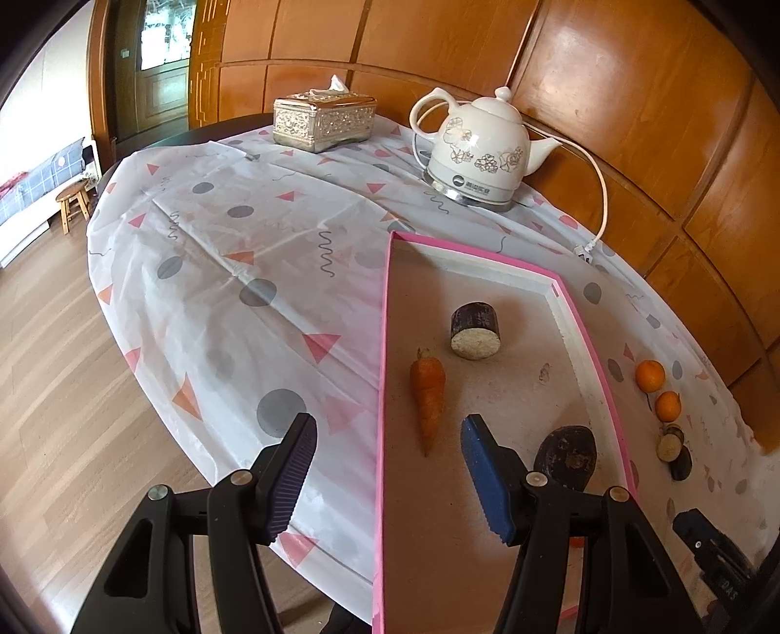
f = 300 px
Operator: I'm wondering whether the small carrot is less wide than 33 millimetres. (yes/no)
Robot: yes
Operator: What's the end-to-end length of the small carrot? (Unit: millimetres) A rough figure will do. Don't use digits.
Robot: fifty-five millimetres
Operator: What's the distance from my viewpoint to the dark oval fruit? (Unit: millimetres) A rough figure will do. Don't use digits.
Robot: one hundred fifty-eight millimetres
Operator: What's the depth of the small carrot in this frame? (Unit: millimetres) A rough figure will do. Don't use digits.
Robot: one hundred seventy-eight millimetres
